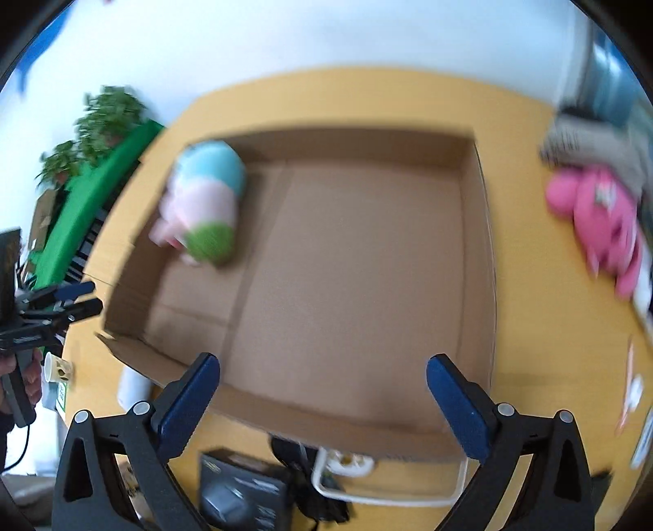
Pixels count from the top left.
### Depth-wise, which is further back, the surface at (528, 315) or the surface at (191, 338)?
the surface at (191, 338)

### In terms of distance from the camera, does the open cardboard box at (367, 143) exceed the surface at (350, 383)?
yes

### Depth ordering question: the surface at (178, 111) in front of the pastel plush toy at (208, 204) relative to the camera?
no

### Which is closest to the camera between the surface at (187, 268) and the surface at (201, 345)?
the surface at (201, 345)

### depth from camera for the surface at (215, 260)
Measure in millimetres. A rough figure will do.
347mm

